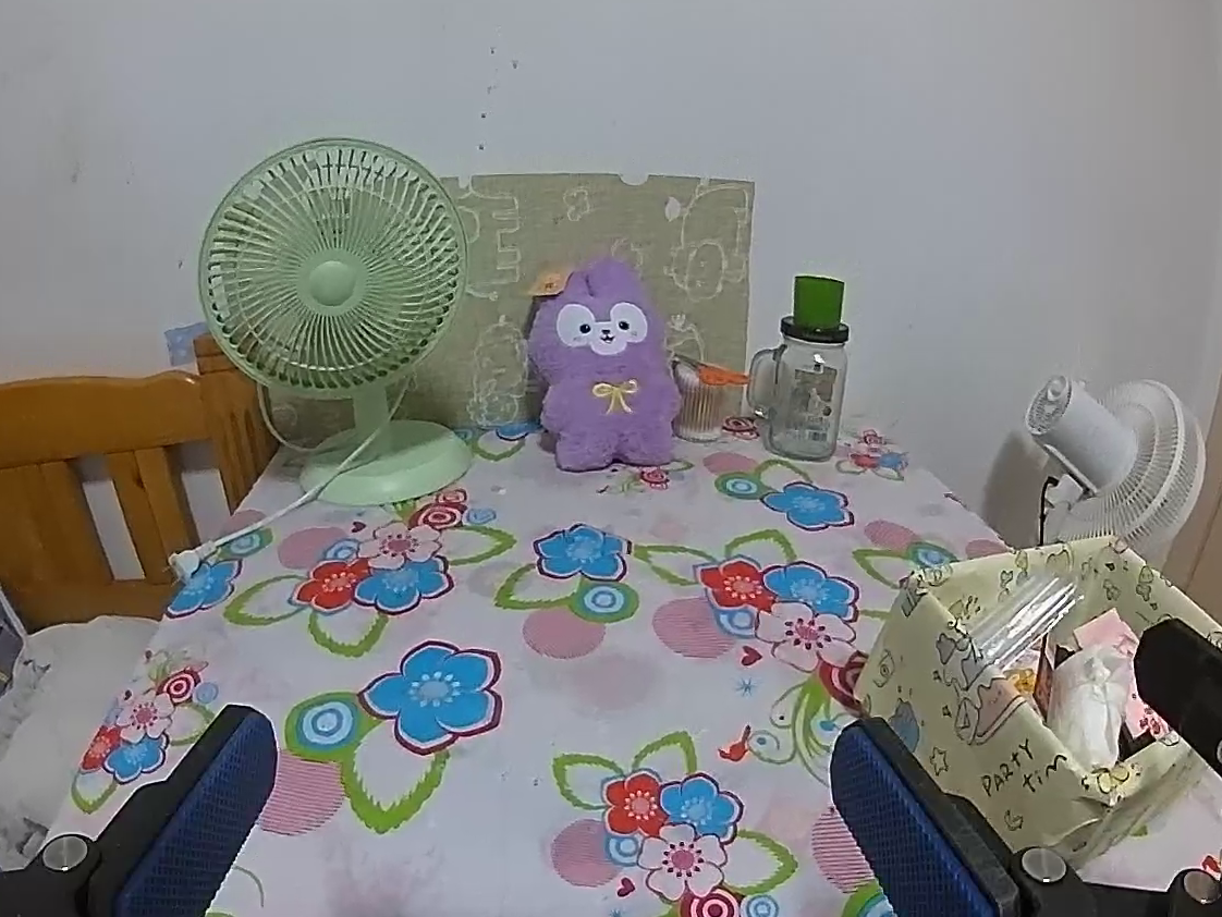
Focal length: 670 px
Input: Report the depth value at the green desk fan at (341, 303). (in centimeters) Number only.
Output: 46.9
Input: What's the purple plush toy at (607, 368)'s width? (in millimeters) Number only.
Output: 130
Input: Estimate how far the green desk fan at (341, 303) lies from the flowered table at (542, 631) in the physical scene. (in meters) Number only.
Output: 0.282
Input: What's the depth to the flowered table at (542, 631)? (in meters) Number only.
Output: 0.434
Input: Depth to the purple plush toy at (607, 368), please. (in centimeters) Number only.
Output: 62.9
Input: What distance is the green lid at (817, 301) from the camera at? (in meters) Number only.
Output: 0.597
